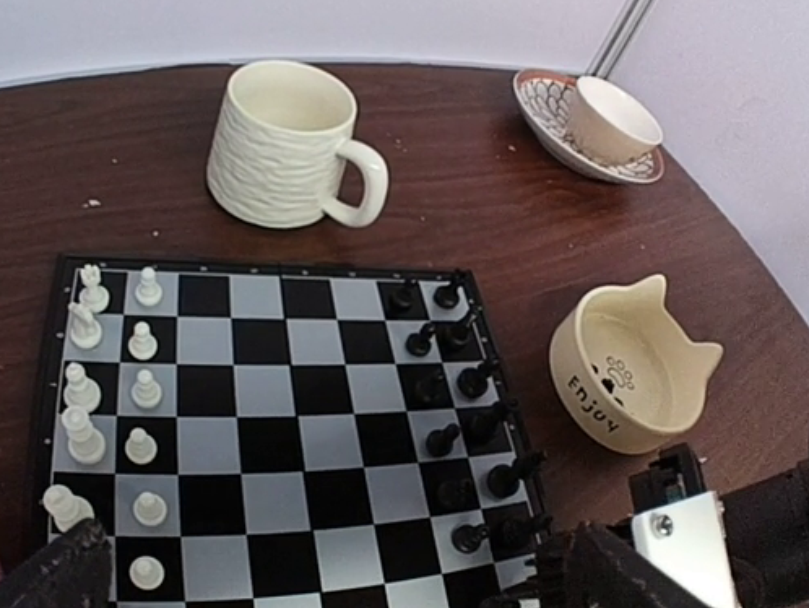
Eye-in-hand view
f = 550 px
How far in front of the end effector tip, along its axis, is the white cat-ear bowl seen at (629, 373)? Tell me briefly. 0.251 m in the pointing direction.
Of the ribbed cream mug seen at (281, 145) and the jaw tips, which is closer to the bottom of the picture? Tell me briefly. The jaw tips are nearer the bottom of the picture than the ribbed cream mug seen at (281, 145).
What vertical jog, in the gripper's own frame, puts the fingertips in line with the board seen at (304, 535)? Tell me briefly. Move the gripper 0.130 m down.
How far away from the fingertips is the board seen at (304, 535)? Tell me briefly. The gap is 0.171 m.
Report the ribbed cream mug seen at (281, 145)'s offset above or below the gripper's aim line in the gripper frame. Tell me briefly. Target offset 0.023 m up.
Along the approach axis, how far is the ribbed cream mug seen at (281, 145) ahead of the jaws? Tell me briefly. 0.274 m ahead.
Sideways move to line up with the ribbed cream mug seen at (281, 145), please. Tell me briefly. That's 0.037 m left.
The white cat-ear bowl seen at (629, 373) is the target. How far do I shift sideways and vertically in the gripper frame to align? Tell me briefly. Go 0.224 m right and 0.136 m down.
